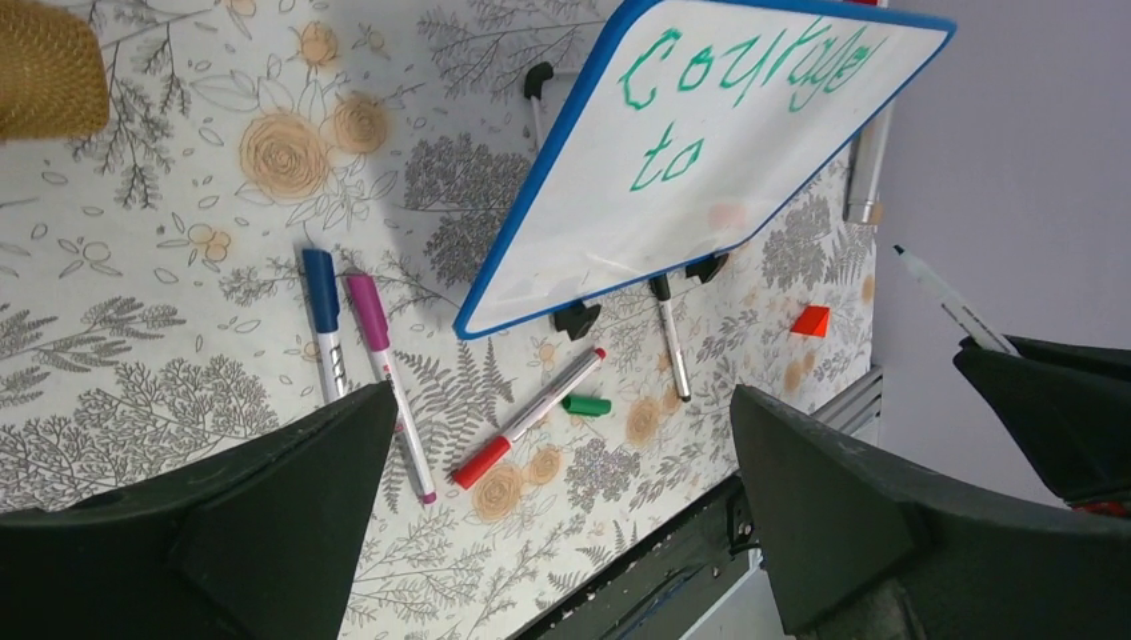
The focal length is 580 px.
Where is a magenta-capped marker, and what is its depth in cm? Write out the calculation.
Position in the image: (363, 290)
Edge pixels: (358, 275), (382, 350)
Apparent size = sqrt((382 - 358)^2 + (350 - 275)^2) = 79 px
Actual size ≈ 4.1 cm
Depth = focal length * actual size / apparent size = 580 * 4.1 / 79 = 30.1 cm
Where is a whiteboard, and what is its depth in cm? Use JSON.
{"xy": [728, 90], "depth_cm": 24.9}
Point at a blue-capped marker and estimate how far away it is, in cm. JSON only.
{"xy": [316, 259], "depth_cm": 27.3}
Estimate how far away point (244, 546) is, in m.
0.081
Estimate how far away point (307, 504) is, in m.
0.100
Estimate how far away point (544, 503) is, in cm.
41.3
